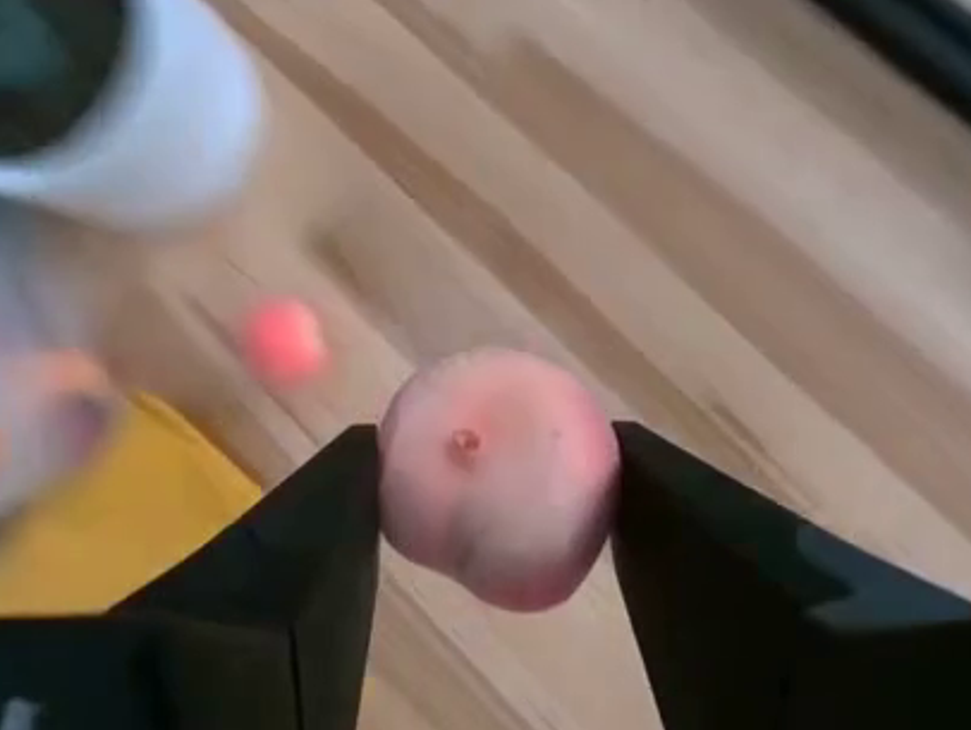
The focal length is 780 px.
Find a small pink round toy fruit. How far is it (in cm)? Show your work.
Position in the image: (501, 458)
Edges: (387, 410), (605, 530)
Size in the image = √((605 - 387)² + (530 - 410)²) = 249 px
Physical size ≈ 3.2 cm
Distance = focal length · physical size / size in the image = 780 · 3.2 / 249 = 10.0 cm
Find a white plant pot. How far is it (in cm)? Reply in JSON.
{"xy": [144, 166], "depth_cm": 25.4}
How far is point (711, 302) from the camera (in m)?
0.264
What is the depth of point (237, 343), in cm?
29.7
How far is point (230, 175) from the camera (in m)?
0.297
